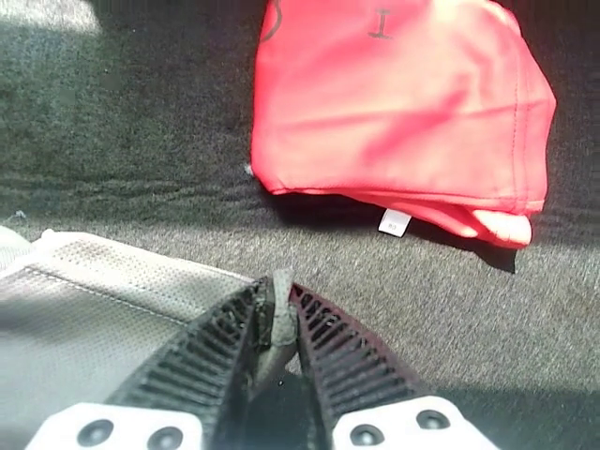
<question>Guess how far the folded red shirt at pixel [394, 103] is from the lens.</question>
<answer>From the lens, the folded red shirt at pixel [394, 103] is about 8.6 inches away.</answer>
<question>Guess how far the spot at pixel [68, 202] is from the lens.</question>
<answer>From the lens, the spot at pixel [68, 202] is about 8.6 inches away.</answer>
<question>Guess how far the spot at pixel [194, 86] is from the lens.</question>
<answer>From the lens, the spot at pixel [194, 86] is about 9.5 inches away.</answer>
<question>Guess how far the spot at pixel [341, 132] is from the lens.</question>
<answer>From the lens, the spot at pixel [341, 132] is about 8.4 inches away.</answer>
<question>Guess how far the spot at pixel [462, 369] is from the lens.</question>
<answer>From the lens, the spot at pixel [462, 369] is about 9.5 inches away.</answer>
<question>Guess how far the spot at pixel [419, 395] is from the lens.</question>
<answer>From the lens, the spot at pixel [419, 395] is about 3.4 inches away.</answer>
